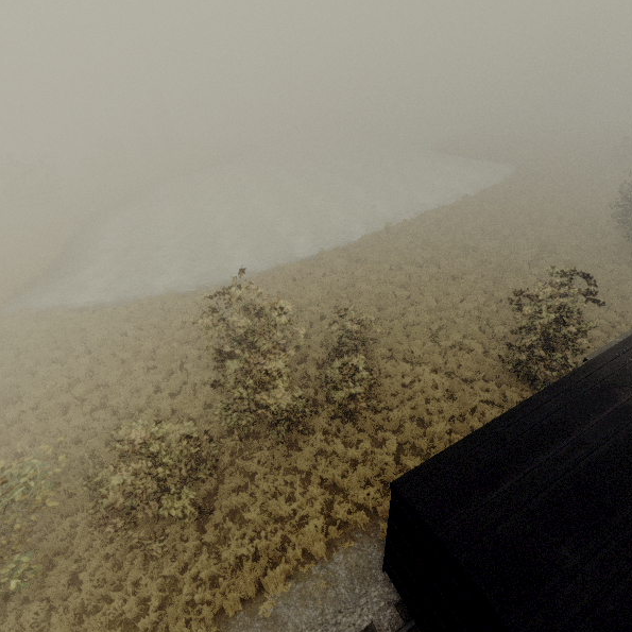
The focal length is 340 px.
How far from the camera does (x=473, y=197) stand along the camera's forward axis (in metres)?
32.8

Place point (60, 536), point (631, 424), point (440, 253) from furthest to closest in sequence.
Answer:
1. point (440, 253)
2. point (60, 536)
3. point (631, 424)

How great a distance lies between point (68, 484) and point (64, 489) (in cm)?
68

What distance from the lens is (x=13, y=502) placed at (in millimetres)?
8322

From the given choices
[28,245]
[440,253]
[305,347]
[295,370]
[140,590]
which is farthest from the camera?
[28,245]

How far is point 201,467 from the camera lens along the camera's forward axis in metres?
11.0

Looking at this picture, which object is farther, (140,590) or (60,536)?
(60,536)

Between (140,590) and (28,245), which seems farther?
(28,245)

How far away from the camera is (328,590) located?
8574 mm

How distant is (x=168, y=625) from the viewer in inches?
335

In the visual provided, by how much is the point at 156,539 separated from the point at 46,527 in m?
3.90

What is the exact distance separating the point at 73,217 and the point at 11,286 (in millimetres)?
15272

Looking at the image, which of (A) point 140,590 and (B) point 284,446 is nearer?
(A) point 140,590

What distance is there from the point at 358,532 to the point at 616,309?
1739cm

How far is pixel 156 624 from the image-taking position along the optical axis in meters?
8.73

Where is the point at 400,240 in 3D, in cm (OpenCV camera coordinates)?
(643, -571, 2548)

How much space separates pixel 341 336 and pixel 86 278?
21.4 m
